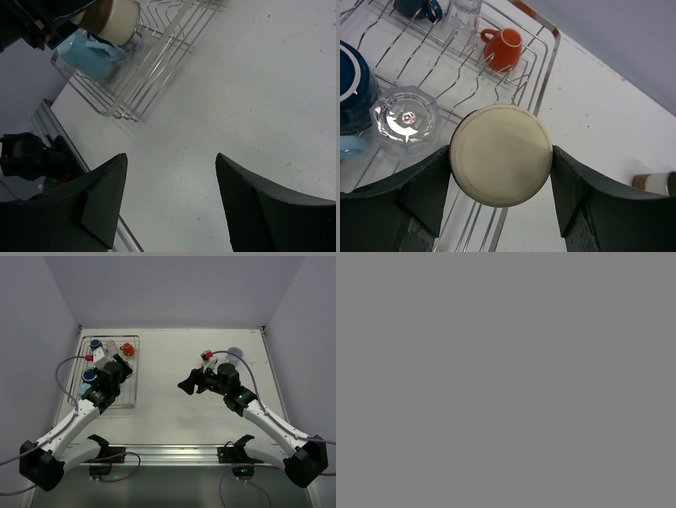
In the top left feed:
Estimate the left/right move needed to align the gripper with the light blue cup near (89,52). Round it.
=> Left: 19 centimeters
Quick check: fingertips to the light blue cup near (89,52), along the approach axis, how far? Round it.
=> 34 centimeters
